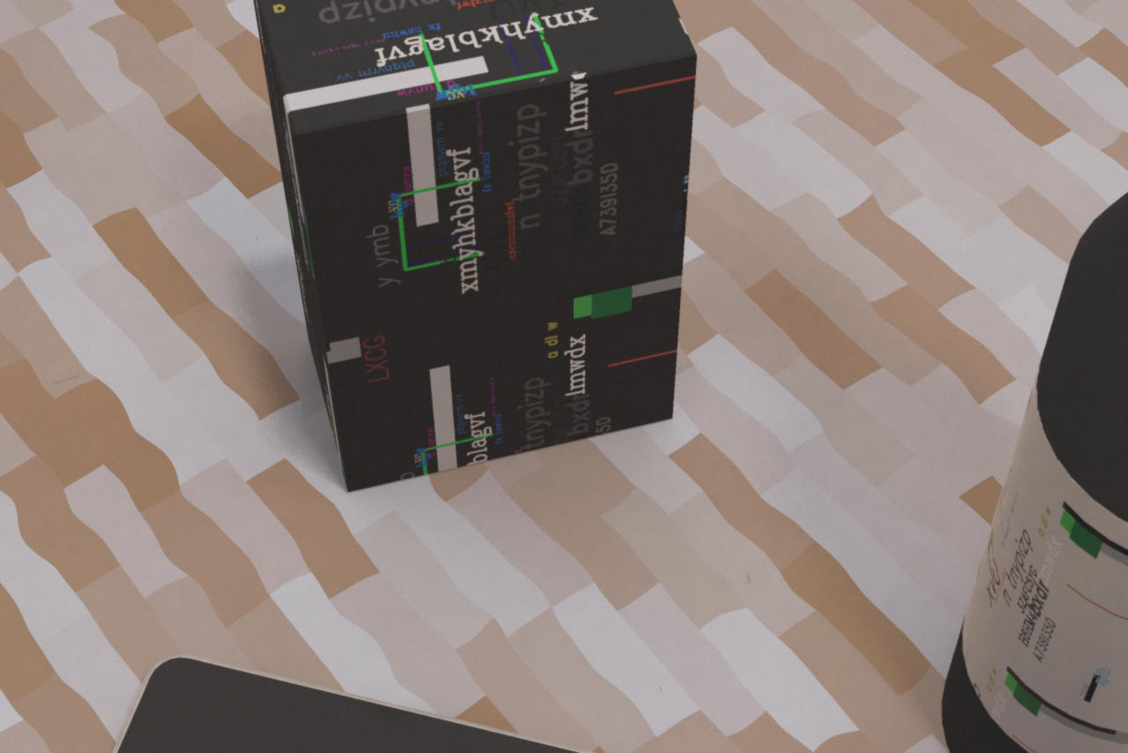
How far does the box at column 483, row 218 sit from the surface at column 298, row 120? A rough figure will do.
6 cm

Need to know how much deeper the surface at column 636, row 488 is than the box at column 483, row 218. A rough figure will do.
8 cm

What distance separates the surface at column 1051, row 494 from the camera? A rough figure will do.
47 cm

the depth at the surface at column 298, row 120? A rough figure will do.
51 cm

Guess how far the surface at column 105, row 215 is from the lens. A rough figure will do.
70 cm

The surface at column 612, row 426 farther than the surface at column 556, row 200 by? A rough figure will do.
9 cm

